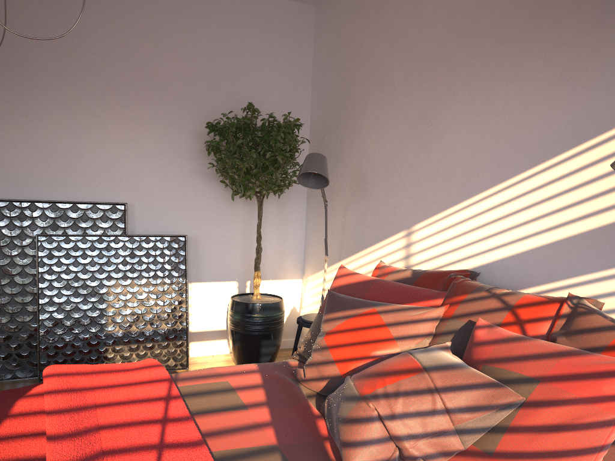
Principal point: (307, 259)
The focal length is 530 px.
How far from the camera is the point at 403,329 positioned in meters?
2.32

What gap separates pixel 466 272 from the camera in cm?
265

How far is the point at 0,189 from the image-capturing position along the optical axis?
3.62 metres

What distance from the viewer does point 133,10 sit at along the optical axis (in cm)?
383

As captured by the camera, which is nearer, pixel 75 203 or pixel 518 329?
pixel 518 329

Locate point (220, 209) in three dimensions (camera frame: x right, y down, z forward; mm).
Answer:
(-706, -404, 4295)

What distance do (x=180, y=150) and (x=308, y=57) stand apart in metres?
1.35

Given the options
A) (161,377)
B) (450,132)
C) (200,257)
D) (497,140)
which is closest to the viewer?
(161,377)

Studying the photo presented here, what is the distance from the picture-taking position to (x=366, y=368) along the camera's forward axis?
225 cm

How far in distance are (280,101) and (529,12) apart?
2.32 meters

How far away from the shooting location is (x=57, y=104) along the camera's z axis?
3.70 meters

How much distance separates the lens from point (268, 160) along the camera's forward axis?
12.5ft

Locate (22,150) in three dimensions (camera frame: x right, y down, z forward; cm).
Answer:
(-195, -75, 365)

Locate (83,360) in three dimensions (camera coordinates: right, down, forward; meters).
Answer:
(-1.58, 0.71, 3.74)

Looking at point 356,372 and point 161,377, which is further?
point 356,372

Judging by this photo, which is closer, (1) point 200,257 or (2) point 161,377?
(2) point 161,377

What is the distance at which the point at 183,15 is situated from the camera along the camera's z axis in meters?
3.98

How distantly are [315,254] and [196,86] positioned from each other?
163cm

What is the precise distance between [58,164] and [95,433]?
262cm

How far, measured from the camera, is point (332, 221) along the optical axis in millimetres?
4184

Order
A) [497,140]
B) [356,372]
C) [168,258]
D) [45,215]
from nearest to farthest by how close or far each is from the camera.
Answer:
1. [356,372]
2. [497,140]
3. [45,215]
4. [168,258]

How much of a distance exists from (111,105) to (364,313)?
2.57 metres

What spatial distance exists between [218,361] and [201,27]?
2.59 m
